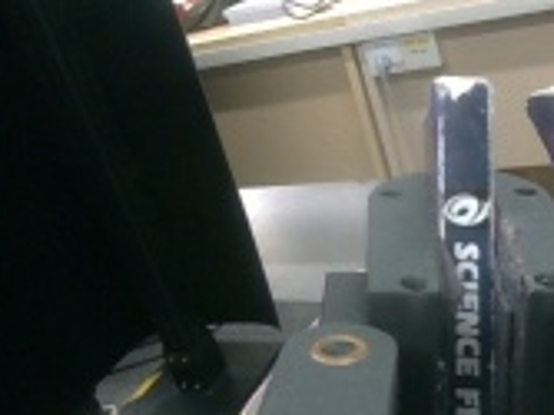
Query: Say the depth of the spot at pixel (406,217). Measure in meters. Reply in plain English.
Result: It's 0.09 meters away.
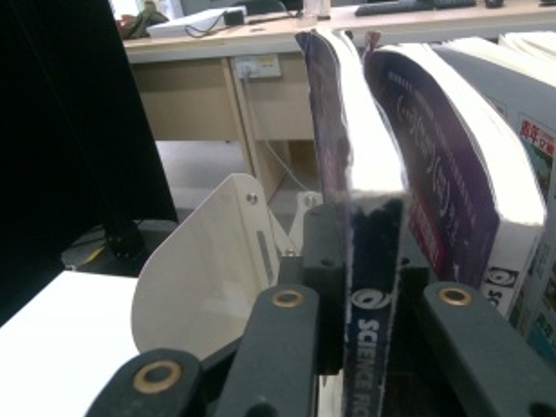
Query: Say the depth of the spot at pixel (174,42). Measure in meters. Reply in plain English.
Result: It's 1.51 meters away.
